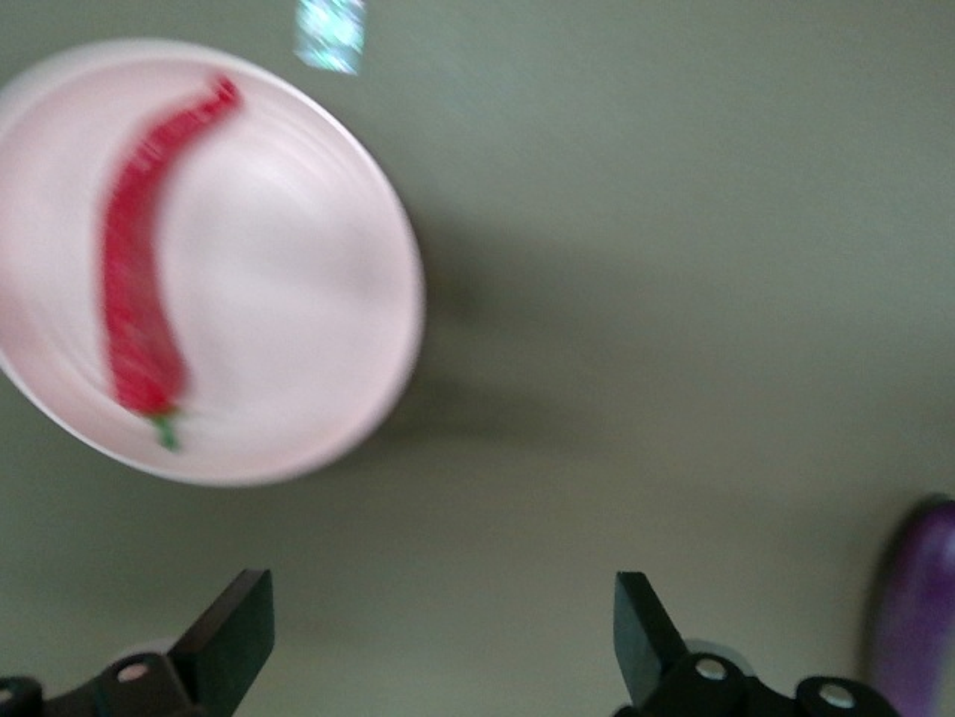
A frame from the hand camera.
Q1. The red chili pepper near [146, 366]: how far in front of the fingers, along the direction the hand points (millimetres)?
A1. roughly 122 mm

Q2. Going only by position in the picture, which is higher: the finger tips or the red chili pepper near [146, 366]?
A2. the red chili pepper near [146, 366]

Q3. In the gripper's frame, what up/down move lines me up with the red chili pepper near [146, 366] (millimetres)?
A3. up: 51 mm

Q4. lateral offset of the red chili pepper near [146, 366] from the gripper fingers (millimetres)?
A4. left: 154 mm

